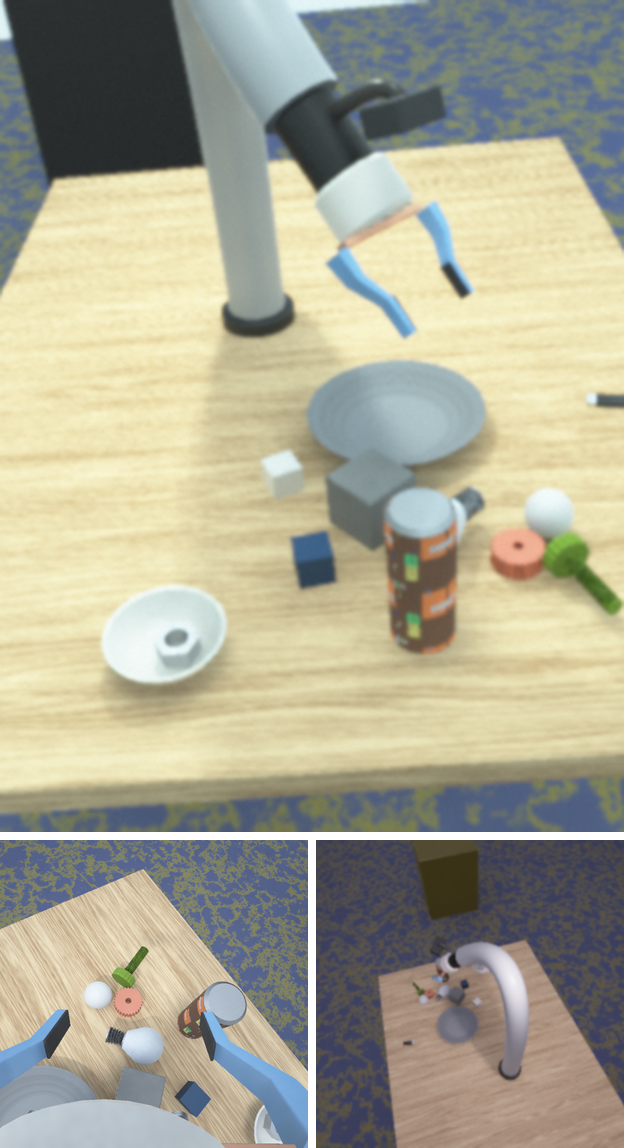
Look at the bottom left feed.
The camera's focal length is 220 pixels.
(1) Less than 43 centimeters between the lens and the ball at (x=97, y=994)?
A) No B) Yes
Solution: B) Yes
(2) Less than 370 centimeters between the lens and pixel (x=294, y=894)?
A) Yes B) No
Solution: A) Yes
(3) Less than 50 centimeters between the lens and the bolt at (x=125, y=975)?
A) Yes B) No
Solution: A) Yes
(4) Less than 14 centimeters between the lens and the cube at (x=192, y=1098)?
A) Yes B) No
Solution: B) No
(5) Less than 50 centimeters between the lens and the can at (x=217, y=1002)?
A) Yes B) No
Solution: A) Yes
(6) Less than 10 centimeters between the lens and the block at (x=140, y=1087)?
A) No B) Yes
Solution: A) No
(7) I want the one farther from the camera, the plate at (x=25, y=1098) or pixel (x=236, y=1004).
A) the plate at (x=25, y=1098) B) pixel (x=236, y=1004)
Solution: A) the plate at (x=25, y=1098)
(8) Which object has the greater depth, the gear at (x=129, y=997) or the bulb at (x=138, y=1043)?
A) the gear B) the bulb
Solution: A) the gear
